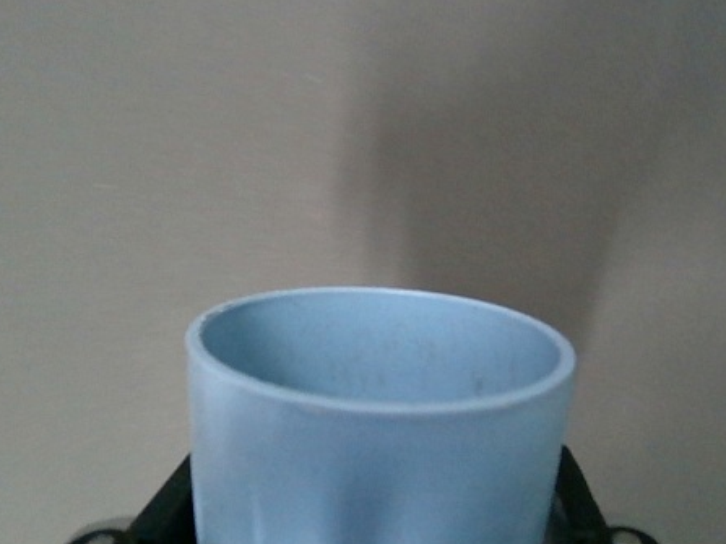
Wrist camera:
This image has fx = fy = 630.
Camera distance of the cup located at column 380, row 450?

0.101 meters

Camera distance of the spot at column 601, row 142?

0.207 meters

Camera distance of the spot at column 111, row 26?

0.211 meters

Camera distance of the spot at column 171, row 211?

0.228 meters

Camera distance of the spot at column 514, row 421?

0.112 meters

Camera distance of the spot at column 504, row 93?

0.206 meters

